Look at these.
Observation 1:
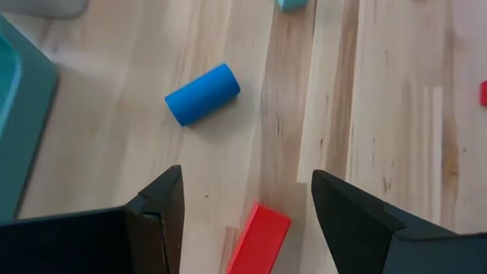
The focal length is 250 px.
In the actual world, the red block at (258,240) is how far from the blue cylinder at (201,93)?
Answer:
~5.0 inches.
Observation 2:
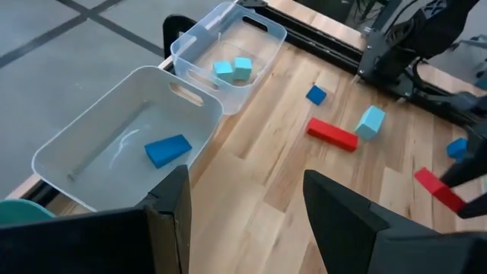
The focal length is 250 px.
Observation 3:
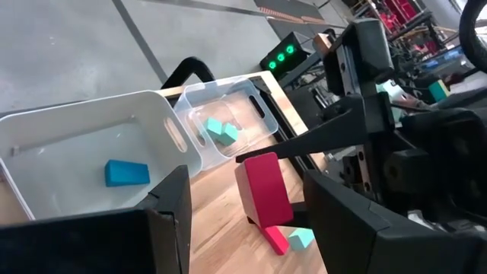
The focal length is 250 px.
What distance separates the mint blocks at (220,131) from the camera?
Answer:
~18.8 inches.
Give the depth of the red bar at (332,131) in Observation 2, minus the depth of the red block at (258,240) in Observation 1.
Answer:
9.7 inches.
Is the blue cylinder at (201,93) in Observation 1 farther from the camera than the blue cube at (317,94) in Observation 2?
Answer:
No.
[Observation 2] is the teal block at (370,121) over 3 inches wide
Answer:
No.
